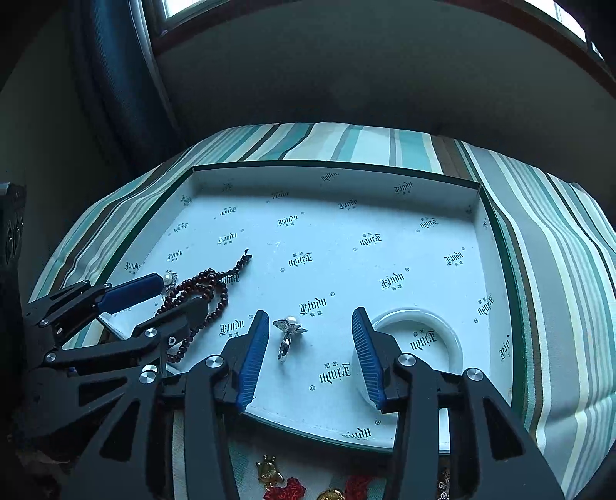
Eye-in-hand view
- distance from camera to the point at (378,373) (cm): 7.4
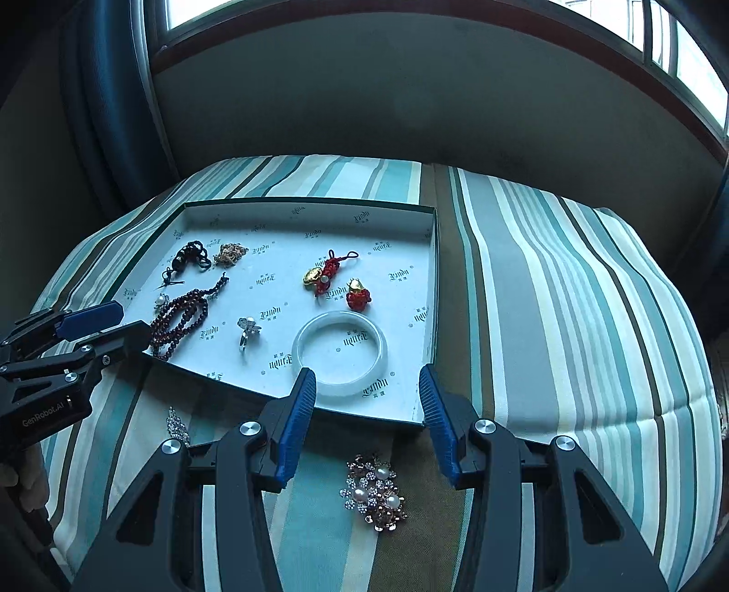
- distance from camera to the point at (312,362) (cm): 20.0
